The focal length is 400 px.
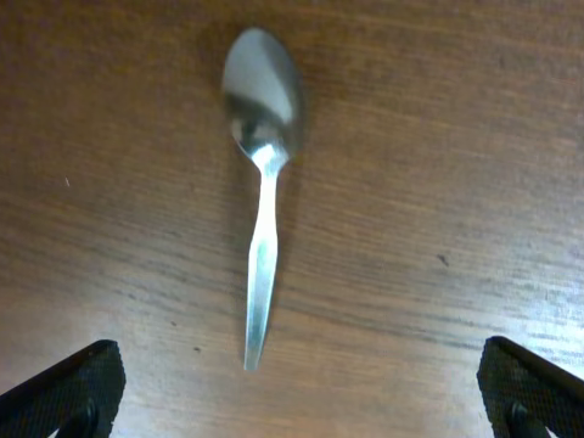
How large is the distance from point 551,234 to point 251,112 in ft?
0.388

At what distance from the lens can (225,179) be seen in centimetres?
14.7

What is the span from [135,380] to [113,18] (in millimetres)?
157

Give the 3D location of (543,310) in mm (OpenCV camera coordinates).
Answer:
(102, 37, 156)

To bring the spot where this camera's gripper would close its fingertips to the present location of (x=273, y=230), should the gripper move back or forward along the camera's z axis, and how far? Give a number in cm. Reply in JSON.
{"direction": "forward", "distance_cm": 4.9}

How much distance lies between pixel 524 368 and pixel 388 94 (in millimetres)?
90

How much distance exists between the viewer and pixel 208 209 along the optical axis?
0.153 meters

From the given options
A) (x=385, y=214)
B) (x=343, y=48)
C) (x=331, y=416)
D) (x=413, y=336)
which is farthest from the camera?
(x=331, y=416)

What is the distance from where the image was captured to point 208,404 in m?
0.193

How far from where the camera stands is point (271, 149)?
0.131m

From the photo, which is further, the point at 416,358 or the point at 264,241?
the point at 416,358

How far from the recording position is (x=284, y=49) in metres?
0.127

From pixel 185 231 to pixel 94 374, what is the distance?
78 mm

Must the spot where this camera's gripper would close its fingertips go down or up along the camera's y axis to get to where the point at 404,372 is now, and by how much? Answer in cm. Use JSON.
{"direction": "down", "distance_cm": 3.5}

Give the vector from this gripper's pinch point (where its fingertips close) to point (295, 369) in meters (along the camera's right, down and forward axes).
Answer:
(-0.001, 0.035, 0.085)

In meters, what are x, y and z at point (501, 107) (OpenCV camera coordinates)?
(0.069, -0.037, 0.128)

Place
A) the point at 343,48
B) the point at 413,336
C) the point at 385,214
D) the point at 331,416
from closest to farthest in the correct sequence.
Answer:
the point at 343,48
the point at 385,214
the point at 413,336
the point at 331,416

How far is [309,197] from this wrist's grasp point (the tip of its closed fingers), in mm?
66

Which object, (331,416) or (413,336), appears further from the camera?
(331,416)

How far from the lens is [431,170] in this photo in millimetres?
139

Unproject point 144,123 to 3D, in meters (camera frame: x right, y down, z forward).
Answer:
(-0.053, -0.034, 0.142)

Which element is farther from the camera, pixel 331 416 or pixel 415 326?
pixel 331 416

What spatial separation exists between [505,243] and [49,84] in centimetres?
17.5

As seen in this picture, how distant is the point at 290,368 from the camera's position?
180mm

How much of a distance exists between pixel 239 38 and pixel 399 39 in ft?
0.168

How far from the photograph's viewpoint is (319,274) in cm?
15.9

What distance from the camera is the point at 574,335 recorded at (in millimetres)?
159
